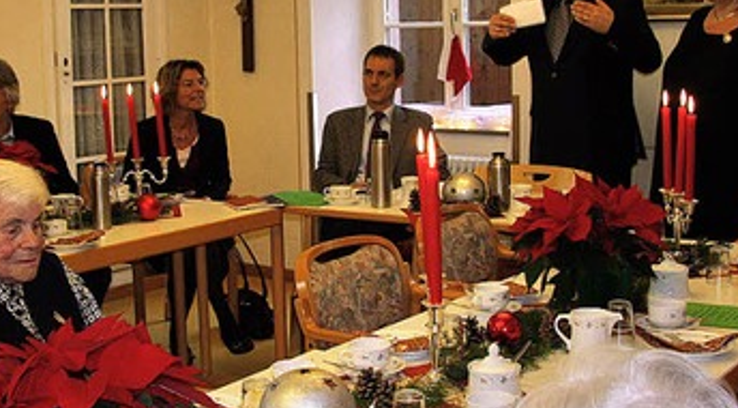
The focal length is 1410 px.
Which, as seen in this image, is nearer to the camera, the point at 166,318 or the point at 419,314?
the point at 419,314

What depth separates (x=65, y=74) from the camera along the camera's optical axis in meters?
7.38

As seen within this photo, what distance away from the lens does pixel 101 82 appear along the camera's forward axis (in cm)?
765

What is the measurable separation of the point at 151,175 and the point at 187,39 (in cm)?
251

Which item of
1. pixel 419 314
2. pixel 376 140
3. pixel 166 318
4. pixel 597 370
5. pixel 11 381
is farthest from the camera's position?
pixel 166 318

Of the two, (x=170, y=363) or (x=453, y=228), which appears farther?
(x=453, y=228)

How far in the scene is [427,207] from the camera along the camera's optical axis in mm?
2662

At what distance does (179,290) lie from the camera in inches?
239

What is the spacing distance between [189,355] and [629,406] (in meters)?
4.89

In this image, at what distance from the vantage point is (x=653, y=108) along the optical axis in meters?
6.87

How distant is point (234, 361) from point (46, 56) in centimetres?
198

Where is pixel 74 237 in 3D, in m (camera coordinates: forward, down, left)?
(4.98, 0.12, 1.05)

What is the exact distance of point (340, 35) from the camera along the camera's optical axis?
8027 mm

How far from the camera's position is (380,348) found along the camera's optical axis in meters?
3.15

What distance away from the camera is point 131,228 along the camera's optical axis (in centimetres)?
531

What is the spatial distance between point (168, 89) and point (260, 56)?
5.91ft

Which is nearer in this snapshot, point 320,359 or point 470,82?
point 320,359

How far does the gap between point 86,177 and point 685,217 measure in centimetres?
224

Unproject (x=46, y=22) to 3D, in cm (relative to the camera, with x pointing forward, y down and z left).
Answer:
(721, -94, 167)

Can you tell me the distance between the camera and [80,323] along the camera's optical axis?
3405 millimetres

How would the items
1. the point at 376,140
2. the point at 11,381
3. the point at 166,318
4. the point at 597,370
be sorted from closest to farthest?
the point at 597,370
the point at 11,381
the point at 376,140
the point at 166,318

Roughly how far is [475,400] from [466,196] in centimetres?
268

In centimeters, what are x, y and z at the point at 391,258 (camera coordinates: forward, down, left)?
(436, 17, -7)
